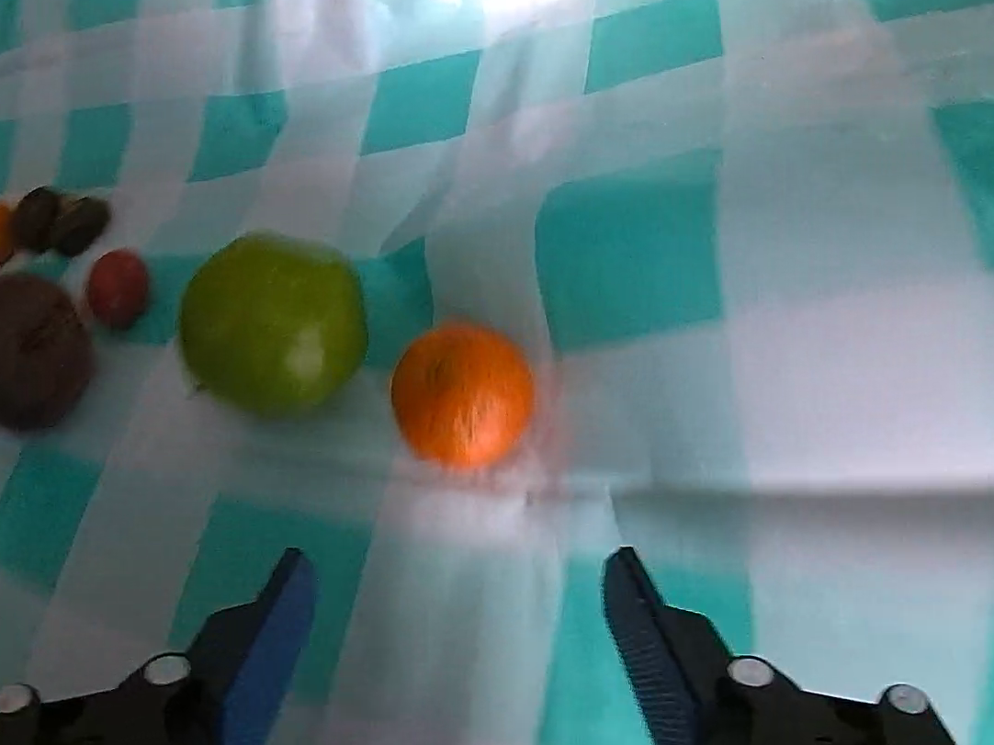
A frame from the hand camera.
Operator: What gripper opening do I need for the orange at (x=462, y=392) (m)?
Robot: 0.042m.
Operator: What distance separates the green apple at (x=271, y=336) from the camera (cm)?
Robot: 15.2cm.
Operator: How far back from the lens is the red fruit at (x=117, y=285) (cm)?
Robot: 20.4cm.
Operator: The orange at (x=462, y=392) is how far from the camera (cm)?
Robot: 14.9cm.
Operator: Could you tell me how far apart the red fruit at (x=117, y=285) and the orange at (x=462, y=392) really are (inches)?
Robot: 6.4in.
